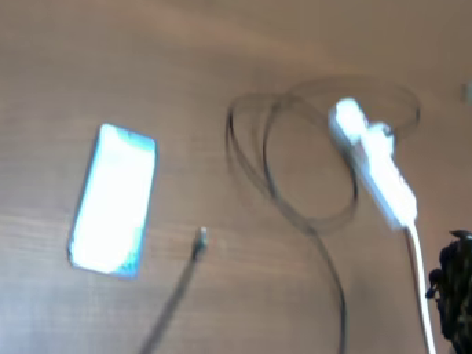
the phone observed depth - 50.1 centimetres
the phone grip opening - 7.5 centimetres
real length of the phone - 16.7 centimetres
